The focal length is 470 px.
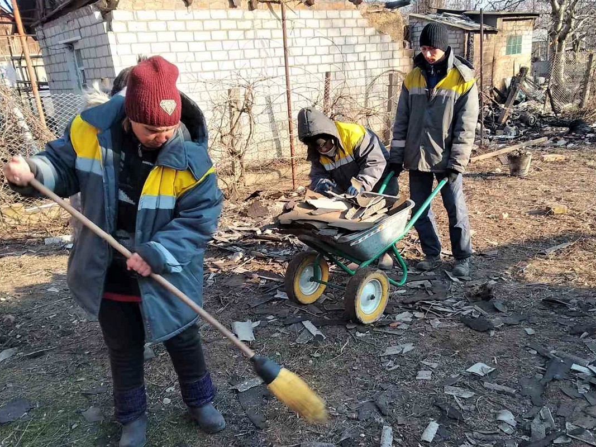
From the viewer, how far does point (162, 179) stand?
2.20 m

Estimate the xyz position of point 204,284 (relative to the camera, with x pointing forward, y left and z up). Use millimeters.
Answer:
(4926, 984, -636)

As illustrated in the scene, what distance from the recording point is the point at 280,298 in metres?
4.50

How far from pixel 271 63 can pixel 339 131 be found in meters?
6.00

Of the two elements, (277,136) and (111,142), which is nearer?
(111,142)

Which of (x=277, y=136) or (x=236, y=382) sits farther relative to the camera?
(x=277, y=136)

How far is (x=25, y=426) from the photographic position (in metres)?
2.94

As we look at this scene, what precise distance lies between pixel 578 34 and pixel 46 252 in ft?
90.7

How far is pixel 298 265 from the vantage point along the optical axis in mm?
4082

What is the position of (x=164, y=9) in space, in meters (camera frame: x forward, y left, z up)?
(8.21, 2.33, 3.75)

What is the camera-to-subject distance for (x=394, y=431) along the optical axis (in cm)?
280

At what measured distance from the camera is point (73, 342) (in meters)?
3.88

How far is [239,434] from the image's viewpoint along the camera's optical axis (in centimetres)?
282

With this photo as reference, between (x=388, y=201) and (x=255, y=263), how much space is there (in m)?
1.86

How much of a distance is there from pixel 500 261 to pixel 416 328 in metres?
1.74

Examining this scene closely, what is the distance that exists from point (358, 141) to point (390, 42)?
7898 millimetres

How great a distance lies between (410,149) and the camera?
15.4 ft

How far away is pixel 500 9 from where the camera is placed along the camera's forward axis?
26.0 m

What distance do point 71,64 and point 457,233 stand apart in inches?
364

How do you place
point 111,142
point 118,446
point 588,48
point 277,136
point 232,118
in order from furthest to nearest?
point 588,48
point 277,136
point 232,118
point 118,446
point 111,142

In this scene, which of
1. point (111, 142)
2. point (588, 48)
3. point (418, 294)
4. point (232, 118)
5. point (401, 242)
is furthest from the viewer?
point (588, 48)

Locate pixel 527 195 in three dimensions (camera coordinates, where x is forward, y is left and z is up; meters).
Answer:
(7.43, -3.66, 0.45)

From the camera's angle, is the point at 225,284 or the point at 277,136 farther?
the point at 277,136
